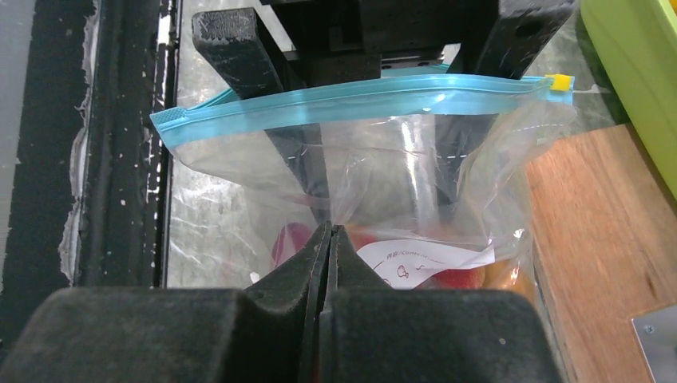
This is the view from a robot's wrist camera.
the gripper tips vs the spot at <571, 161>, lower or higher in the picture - Lower
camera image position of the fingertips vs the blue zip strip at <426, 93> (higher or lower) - Lower
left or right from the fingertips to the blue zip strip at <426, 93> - Right
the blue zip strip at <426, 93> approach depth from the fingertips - 0.014 meters
